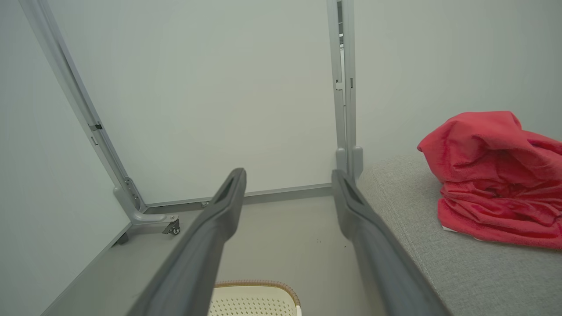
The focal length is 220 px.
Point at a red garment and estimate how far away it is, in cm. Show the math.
Position in the image: (494, 163)
Edges: (489, 112), (489, 240)
Size in pixels = 240 − 112 = 128 px
Physical size ≈ 16.1 cm
Distance = focal length × physical size / size in pixels = 220 × 16.1 / 128 = 27.7 cm
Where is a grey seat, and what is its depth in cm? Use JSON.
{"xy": [492, 278], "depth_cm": 21.7}
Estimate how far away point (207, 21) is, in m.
0.708
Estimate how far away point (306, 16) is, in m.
0.689
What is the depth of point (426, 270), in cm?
26.2
